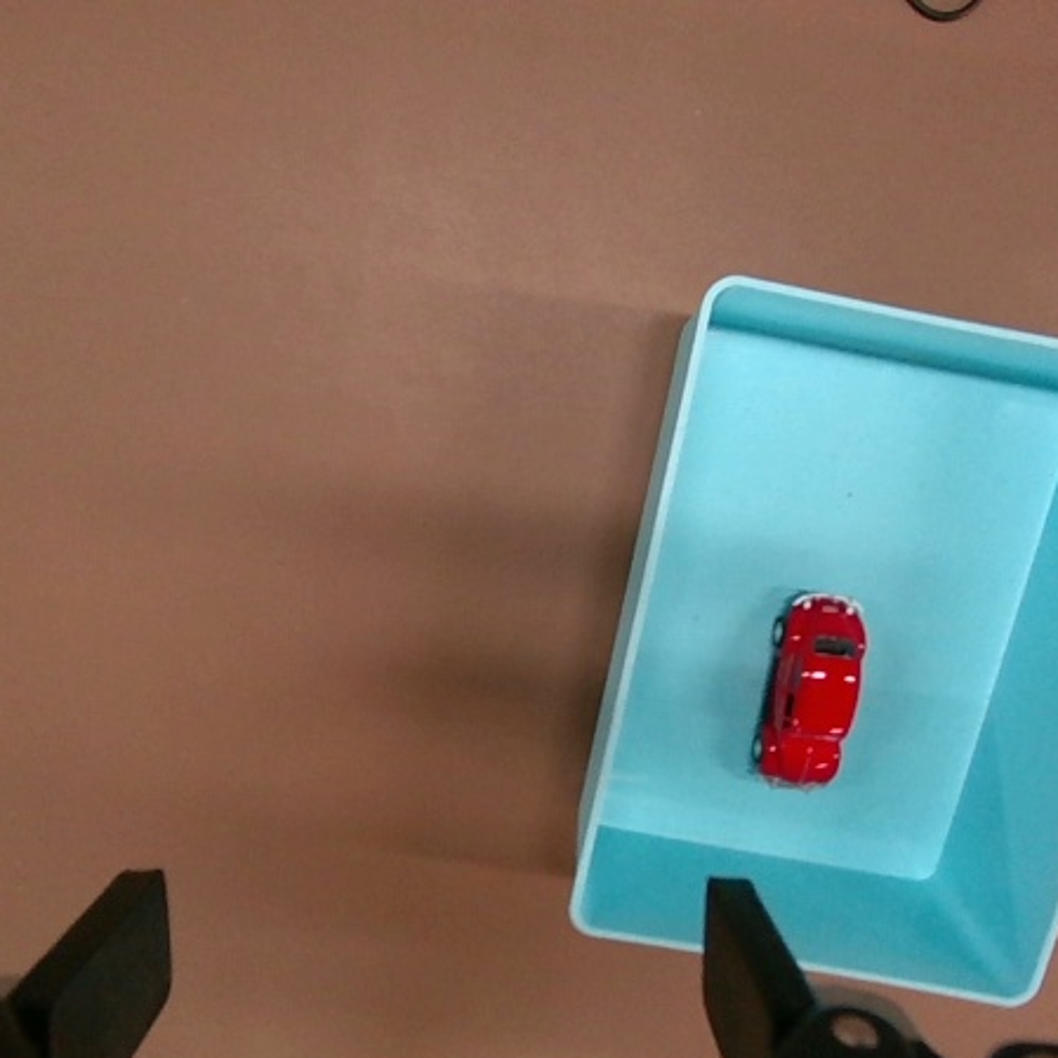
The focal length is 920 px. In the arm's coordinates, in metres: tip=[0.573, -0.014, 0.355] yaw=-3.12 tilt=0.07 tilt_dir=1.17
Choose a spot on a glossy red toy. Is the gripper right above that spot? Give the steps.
Glossy red toy: pixel (821, 635)
Where the gripper would land: (497, 564)
Offset right in the image ≈ 0.168 m
Offset up in the image ≈ -0.030 m
Image right, in the arm's axes = (cos(yaw), sin(yaw)) = (cos(-3.12), sin(-3.12)) = (-1.000, -0.022)
Image up, in the arm's axes = (-sin(yaw), cos(yaw)) = (0.022, -1.000)
Move = offset right × image right + offset up × image up = 0.168 × (-1.000, -0.022) + (-0.030) × (0.022, -1.000) = (-0.169, 0.026) m
Goal = tip + move = (0.573, -0.014) + (-0.169, 0.026) = (0.404, 0.012) m
Length of the move = √((-0.169)² + 0.026²) = 0.171 m
Lined up (within 0.02 m)? 0.171 ≥ 0.02, so no
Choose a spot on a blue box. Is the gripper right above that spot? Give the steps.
Blue box: pixel (1000, 488)
Where the gripper would land: (497, 564)
Offset right in the image ≈ 0.275 m
Offset up in the image ≈ 0.042 m
Image right, in the arm's axes = (cos(yaw), sin(yaw)) = (cos(-3.12), sin(-3.12)) = (-1.000, -0.022)
Image up, in the arm's axes = (-sin(yaw), cos(yaw)) = (0.022, -1.000)
Move = offset right × image right + offset up × image up = 0.275 × (-1.000, -0.022) + 0.042 × (0.022, -1.000) = (-0.274, -0.048) m
Goal = tip + move = (0.573, -0.014) + (-0.274, -0.048) = (0.299, -0.062) m
Length of the move = √((-0.274)² + (-0.048)²) = 0.278 m
Lined up (within 0.02 m)? 0.278 ≥ 0.02, so no
